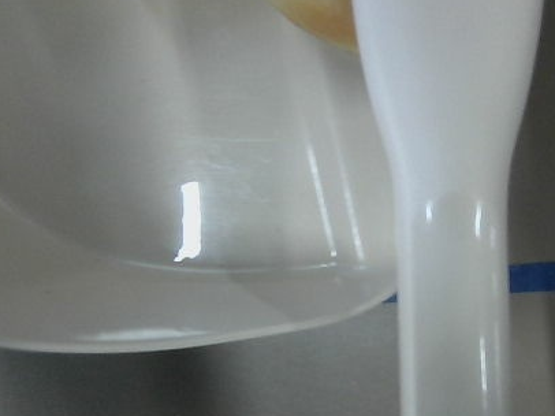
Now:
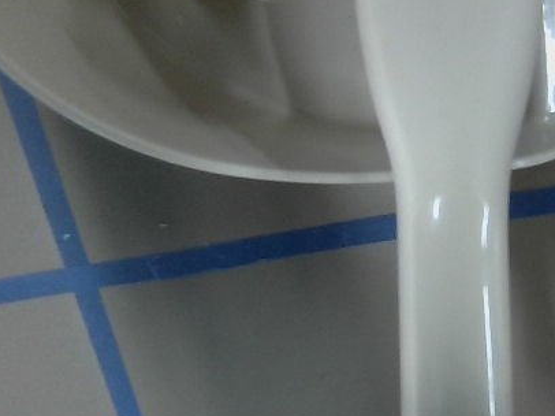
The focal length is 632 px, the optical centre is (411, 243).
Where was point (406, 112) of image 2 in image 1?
moved
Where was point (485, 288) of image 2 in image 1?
moved
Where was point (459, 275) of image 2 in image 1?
moved
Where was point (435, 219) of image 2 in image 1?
moved
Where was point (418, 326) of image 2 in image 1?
moved
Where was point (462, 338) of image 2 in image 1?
moved
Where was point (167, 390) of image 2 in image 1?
out of view
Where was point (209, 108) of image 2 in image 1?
out of view
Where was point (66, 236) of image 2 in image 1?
out of view
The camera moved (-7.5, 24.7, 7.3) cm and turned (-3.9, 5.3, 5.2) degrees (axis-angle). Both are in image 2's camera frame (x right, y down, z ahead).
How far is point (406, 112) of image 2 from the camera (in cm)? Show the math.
In image 1: it moved, so can't triangulate
Depth ≈ 12.6 cm
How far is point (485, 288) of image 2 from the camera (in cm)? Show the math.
In image 1: it moved, so can't triangulate
Depth ≈ 12.7 cm
